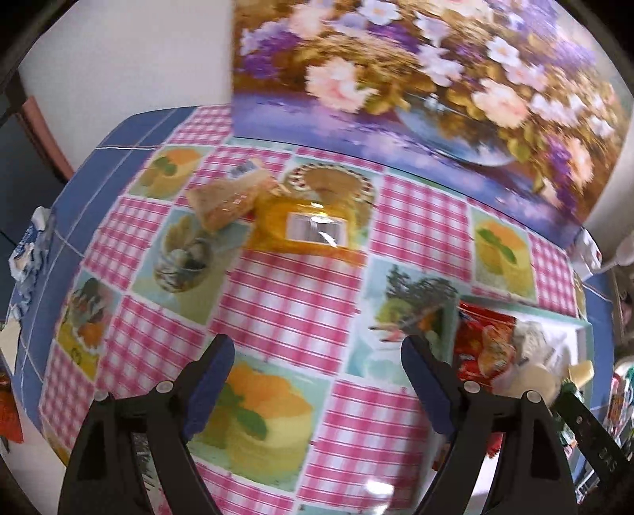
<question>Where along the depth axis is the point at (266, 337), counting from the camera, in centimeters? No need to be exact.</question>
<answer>Depth: 20 centimeters.</answer>
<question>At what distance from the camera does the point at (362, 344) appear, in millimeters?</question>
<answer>Roughly 203 millimeters from the viewpoint.</answer>
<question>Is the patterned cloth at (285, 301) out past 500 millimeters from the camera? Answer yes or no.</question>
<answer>no</answer>
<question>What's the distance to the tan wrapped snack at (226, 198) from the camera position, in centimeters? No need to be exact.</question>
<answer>It's about 23 centimeters away.</answer>
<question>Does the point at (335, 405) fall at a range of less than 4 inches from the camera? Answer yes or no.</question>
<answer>no</answer>
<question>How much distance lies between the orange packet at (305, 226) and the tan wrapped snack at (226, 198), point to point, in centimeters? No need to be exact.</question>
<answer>Just about 9 centimeters.</answer>
